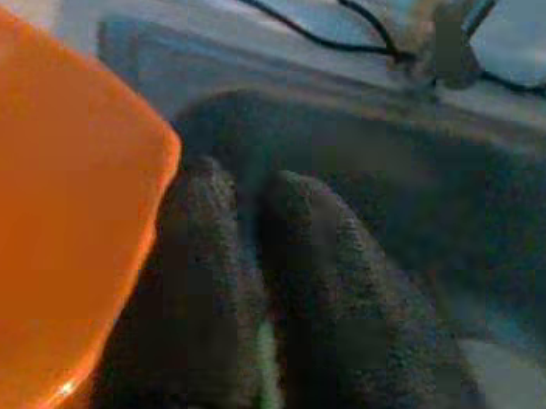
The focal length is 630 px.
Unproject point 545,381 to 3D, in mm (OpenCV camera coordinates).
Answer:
(216, 142, 550)

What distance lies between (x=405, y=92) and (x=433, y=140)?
44 millimetres

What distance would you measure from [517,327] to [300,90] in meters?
0.315

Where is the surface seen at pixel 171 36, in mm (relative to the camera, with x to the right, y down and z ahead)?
(-69, -113, 410)

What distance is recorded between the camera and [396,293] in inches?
2.69

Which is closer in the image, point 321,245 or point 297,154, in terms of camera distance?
point 321,245

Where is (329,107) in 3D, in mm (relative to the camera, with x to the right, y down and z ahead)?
(39, -69, 448)

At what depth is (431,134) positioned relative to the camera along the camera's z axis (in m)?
0.489

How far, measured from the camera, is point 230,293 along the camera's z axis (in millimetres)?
67

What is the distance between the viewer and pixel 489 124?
0.530 m

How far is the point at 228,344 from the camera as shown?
0.204 ft

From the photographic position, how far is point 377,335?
6.3 centimetres

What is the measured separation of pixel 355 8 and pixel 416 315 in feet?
1.398

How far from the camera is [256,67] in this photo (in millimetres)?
433

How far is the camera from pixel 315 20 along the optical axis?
49.3cm

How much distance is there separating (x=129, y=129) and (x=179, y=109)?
148 mm

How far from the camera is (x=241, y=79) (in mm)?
415

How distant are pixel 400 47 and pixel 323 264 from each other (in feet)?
1.558

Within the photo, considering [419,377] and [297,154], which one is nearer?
[419,377]

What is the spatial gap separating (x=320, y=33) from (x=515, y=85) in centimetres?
20.8
